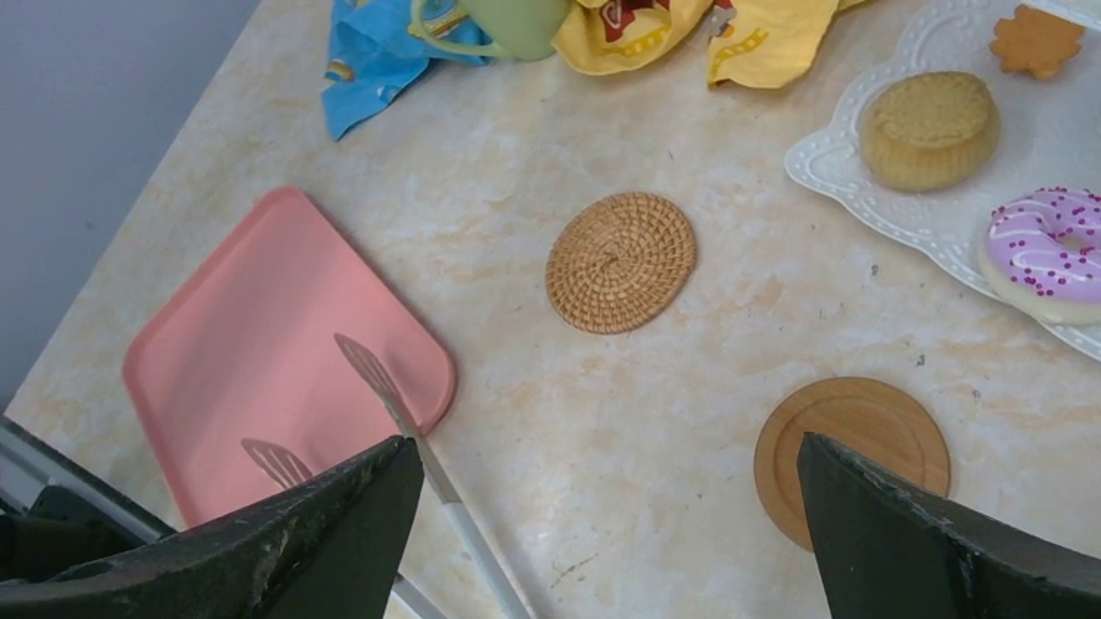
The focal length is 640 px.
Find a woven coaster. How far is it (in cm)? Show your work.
Location: (622, 254)
Opposite edges: (563, 319), (676, 206)
Span in the image = √((676 − 563)² + (319 − 206)²) = 160 px
Real span ≈ 10.0 cm
Distance = focal length × real span / span in the image = 640 × 10.0 / 160 = 40.0 cm
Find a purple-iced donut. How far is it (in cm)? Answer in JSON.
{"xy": [1069, 251], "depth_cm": 26.4}
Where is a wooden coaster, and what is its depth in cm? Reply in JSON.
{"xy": [848, 408], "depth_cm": 31.8}
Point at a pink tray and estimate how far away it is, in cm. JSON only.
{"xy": [236, 372], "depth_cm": 50.0}
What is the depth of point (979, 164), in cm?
32.1
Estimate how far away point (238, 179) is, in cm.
60.3
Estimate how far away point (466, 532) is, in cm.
35.0
